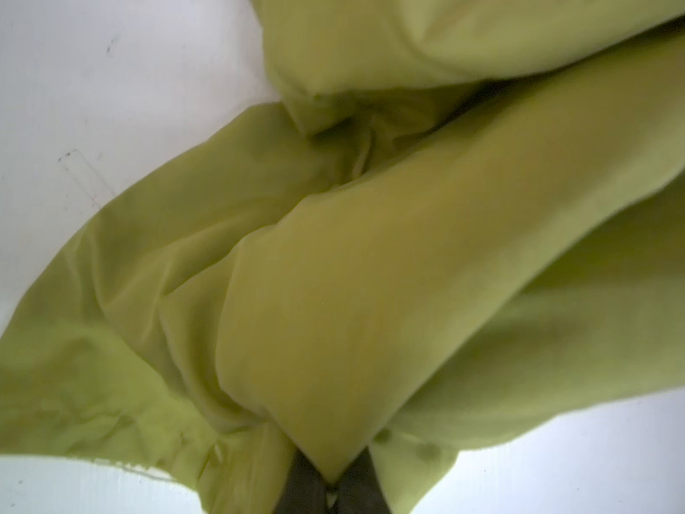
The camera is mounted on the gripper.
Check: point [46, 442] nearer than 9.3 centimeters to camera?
no

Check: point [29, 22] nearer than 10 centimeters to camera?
no

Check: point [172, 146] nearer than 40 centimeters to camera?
yes

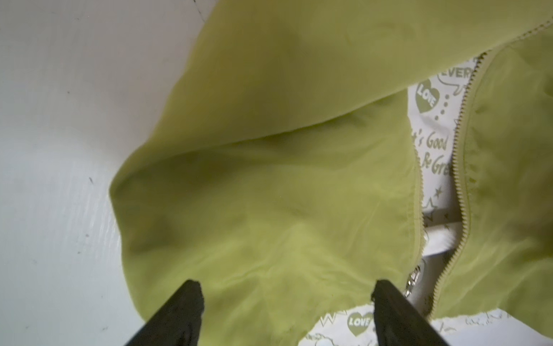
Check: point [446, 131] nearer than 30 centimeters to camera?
yes

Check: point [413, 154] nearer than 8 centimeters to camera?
no

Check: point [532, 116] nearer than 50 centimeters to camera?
yes

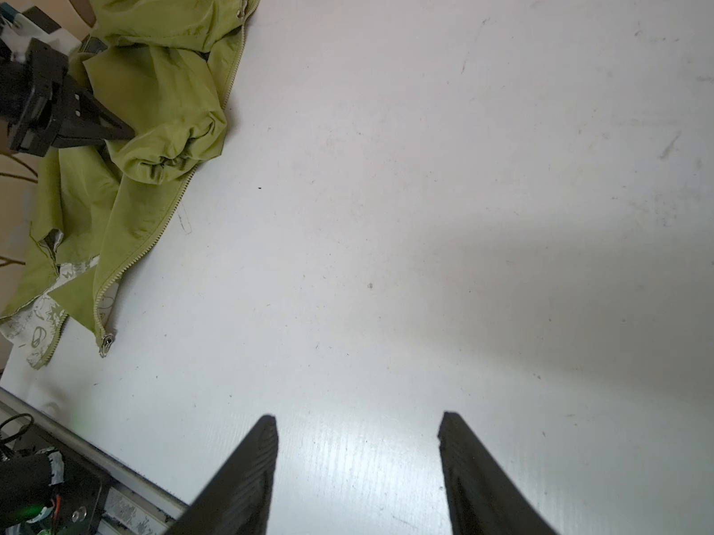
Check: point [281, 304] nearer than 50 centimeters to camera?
yes

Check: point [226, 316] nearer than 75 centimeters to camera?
yes

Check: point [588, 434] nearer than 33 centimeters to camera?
yes

